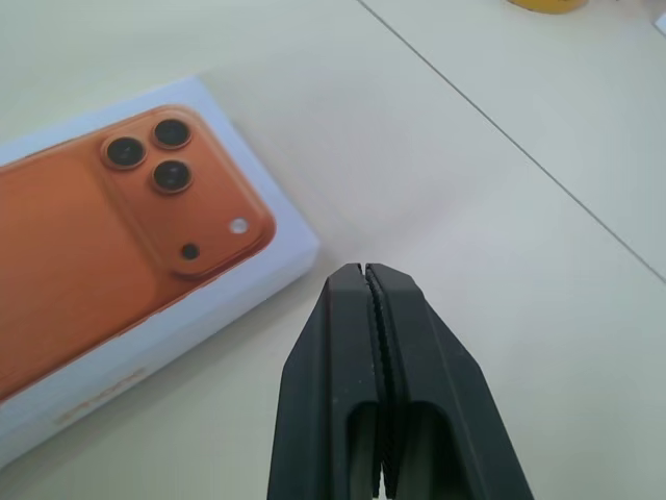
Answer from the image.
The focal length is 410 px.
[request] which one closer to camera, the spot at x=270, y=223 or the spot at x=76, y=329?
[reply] spot at x=76, y=329
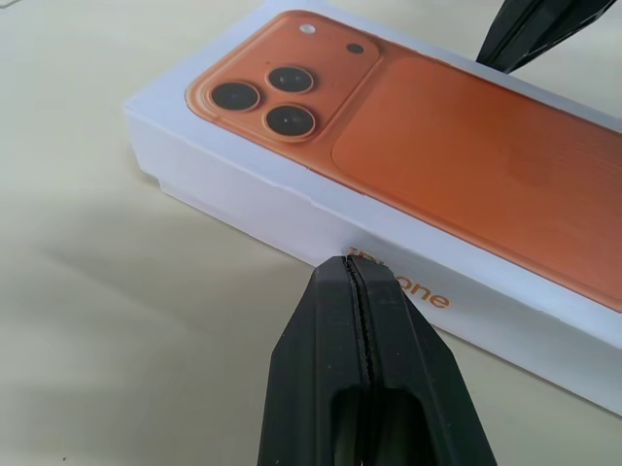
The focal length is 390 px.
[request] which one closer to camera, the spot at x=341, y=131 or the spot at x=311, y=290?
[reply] spot at x=311, y=290
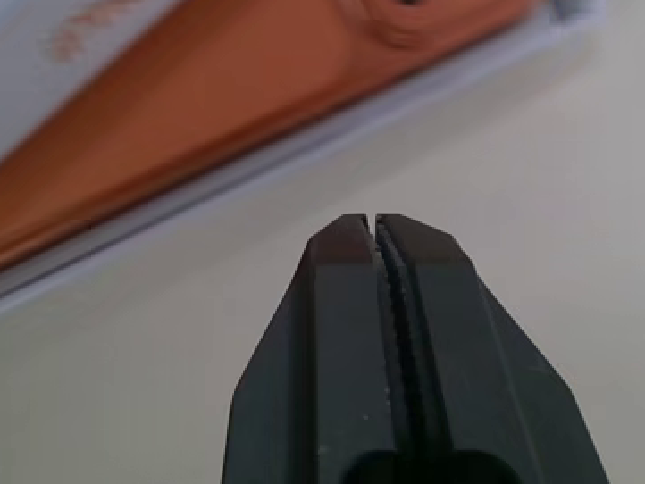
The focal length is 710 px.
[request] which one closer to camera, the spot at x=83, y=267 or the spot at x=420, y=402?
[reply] spot at x=420, y=402
